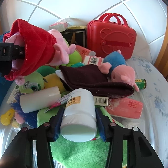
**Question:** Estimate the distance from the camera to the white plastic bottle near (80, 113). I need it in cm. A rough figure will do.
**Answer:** I'd say 9 cm.

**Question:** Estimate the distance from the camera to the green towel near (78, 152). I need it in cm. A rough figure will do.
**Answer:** I'd say 8 cm.

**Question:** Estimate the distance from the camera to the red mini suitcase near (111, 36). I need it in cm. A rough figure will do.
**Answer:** I'd say 34 cm.

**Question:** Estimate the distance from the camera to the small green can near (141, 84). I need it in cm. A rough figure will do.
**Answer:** I'd say 28 cm.

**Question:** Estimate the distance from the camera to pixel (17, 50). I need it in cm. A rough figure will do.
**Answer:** I'd say 7 cm.

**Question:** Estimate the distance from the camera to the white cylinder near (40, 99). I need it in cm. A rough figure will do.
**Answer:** I'd say 16 cm.

